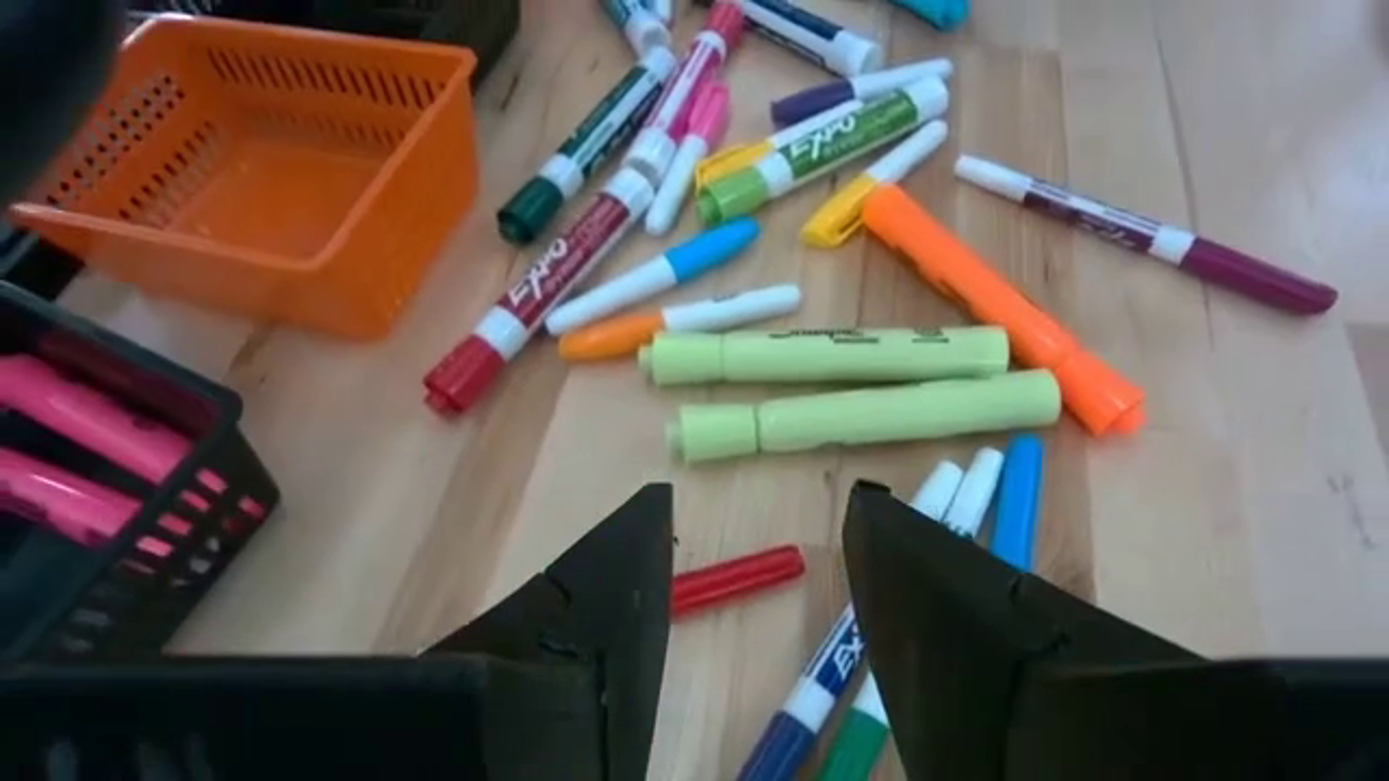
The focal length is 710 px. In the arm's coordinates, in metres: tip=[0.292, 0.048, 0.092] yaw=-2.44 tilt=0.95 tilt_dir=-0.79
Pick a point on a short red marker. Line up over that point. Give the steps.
Short red marker: at (734, 580)
Spot straight below the gripper: (779, 674)
Offset right in the picture: about -0.010 m
Offset up in the picture: about 0.023 m
Picture right, in the arm's axes = (cos(yaw), sin(yaw)) = (cos(-2.44), sin(-2.44)) = (-0.764, -0.645)
Picture up, in the arm's axes = (-sin(yaw), cos(yaw)) = (0.645, -0.764)
Move = offset right * picture right + offset up * picture up = -0.010 * (-0.764, -0.645) + 0.023 * (0.645, -0.764) = (0.022, -0.011) m
New position = tip + move = (0.292, 0.048) + (0.022, -0.011) = (0.314, 0.037) m
Length of the move = sqrt(0.022^2 + (-0.011)^2) = 0.025 m
Lined up already (within 0.02 m)? 0.025 >= 0.02, so no
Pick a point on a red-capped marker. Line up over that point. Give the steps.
Red-capped marker: at (569, 235)
Spot straight below the gripper: (779, 674)
Offset right in the picture: about -0.067 m
Offset up in the picture: about 0.153 m
Picture right, in the arm's axes = (cos(yaw), sin(yaw)) = (cos(-2.44), sin(-2.44)) = (-0.764, -0.645)
Picture up, in the arm's axes = (-sin(yaw), cos(yaw)) = (0.645, -0.764)
Move = offset right * picture right + offset up * picture up = -0.067 * (-0.764, -0.645) + 0.153 * (0.645, -0.764) = (0.150, -0.074) m
New position = tip + move = (0.292, 0.048) + (0.150, -0.074) = (0.442, -0.026) m
Length of the move = sqrt(0.150^2 + (-0.074)^2) = 0.167 m
Lined up already (within 0.02 m)? 0.167 >= 0.02, so no
